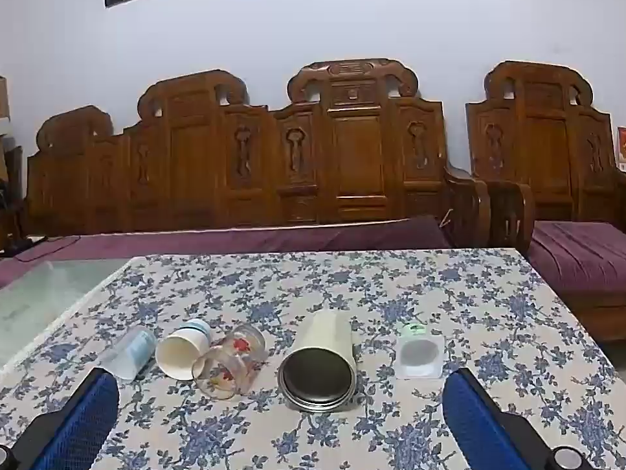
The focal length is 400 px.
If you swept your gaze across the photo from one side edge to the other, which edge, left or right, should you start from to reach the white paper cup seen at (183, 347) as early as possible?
Left.

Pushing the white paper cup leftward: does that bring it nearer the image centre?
No.

